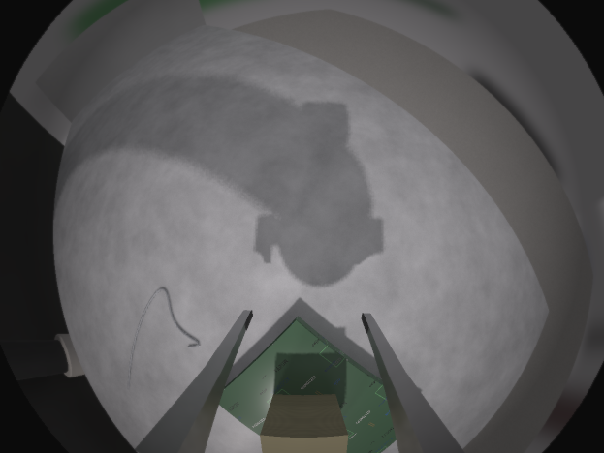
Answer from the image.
Q: Between the block @ [303, 429] and the book @ [313, 376], how far is it? In centimeters, please. No need to be exact. Say it as you would aloud.
A: Six centimetres
Q: The block @ [303, 429] — depth? In centimeters, please. No need to be exact. Say it as you would aloud.
A: Nine centimetres
Q: How far is point [172, 134] beyond the book @ [313, 376] as seen from the camera? In centimeters, please. No need to be exact. Say it as you would aloud.
A: Twelve centimetres
Q: From the camera, how far is point [287, 192]? In centimeters, please. No need to be exact. Say it as you would aloud.
A: Twenty-three centimetres
Q: What's the distance from my viewpoint to point [80, 180]? In centimeters, please. No need to be exact. Say it as you would aloud.
A: Twenty-six centimetres
Q: If you measured from the camera, would point [100, 246] or point [522, 208] be closer?
A: Point [100, 246]
Q: Point [231, 288] is how far from point [522, 208]? In centimeters, please. No need to be exact. Say it as you would aloud.
A: Two hundred sixty-three centimetres
